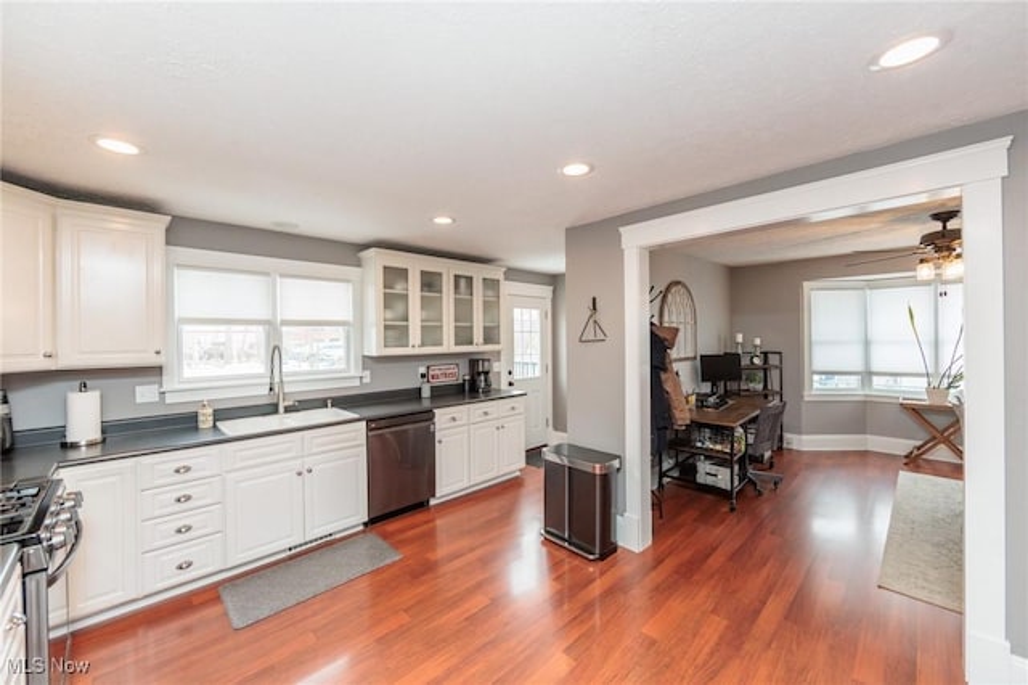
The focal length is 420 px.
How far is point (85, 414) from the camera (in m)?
2.514
